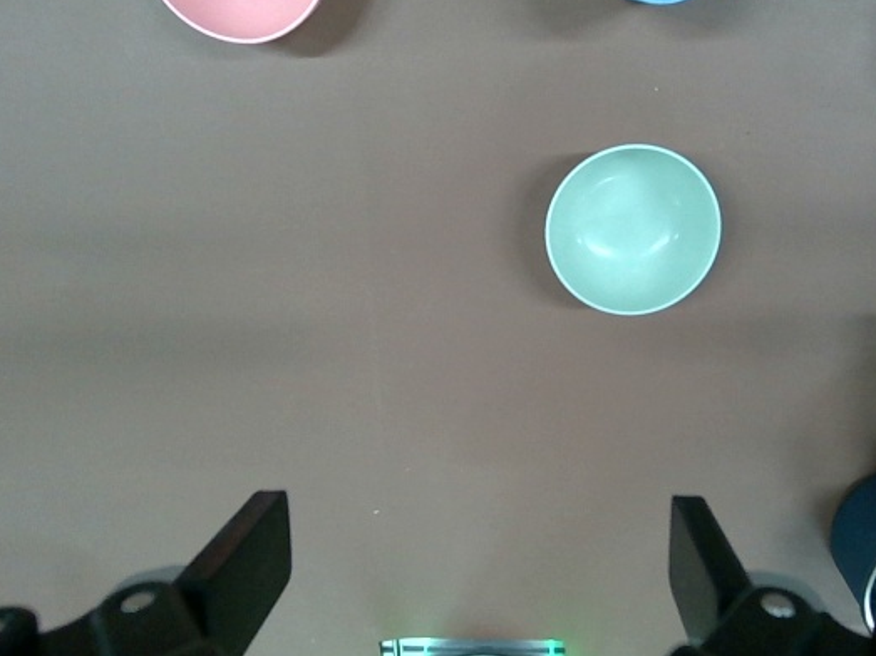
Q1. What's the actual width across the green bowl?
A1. 5 inches wide.

